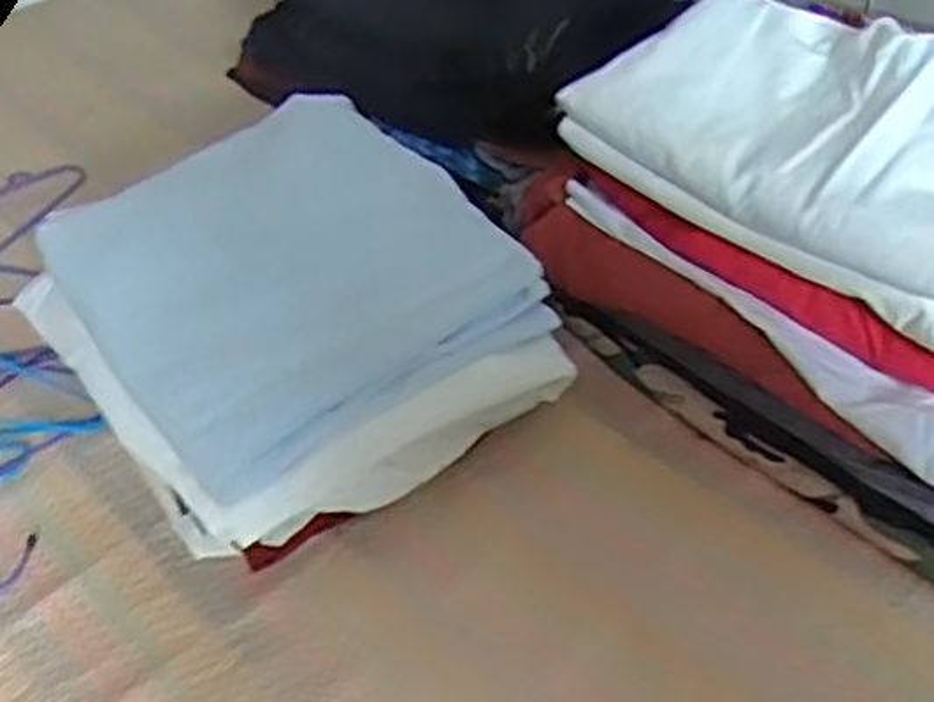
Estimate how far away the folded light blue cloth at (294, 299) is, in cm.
74.8
